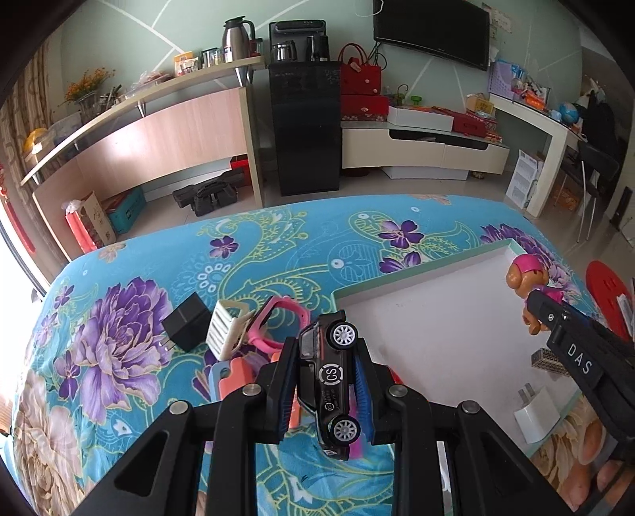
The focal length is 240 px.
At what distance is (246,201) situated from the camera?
3.887ft

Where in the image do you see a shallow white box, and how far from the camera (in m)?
(401, 278), 0.252 m

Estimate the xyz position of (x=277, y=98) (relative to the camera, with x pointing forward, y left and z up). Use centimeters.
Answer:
(84.8, 19.9, 80.3)

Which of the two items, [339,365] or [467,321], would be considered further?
[467,321]

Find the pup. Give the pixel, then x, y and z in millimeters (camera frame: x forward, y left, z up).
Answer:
(524, 274), at (155, -172, 5)

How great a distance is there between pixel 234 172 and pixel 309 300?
1201 millimetres

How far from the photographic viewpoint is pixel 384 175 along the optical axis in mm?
1414

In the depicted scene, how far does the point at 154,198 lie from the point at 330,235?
165.0 cm

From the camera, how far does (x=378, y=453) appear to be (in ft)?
0.514

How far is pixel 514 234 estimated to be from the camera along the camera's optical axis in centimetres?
32.7

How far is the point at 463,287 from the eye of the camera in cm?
26.0

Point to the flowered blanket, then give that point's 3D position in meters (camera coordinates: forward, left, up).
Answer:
[119,318], at (0.242, 0.273, -0.051)

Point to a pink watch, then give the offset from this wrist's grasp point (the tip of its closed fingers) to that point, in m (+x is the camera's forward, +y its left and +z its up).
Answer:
[278,322], offset (0.116, 0.045, -0.009)

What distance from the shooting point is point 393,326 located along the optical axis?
0.233 meters

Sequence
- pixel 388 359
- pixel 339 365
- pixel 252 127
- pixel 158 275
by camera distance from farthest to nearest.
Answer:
1. pixel 252 127
2. pixel 158 275
3. pixel 388 359
4. pixel 339 365

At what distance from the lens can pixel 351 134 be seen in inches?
41.94

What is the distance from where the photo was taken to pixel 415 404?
0.066m

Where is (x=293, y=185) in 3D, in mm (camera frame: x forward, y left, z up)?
(1199, 150, 492)

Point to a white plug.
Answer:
(532, 417)

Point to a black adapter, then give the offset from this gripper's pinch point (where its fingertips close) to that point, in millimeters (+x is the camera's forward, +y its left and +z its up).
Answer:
(187, 328), offset (72, 127, -11)

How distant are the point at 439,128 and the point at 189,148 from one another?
144.4 centimetres

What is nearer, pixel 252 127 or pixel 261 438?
pixel 261 438

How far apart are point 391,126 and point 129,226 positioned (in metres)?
1.670
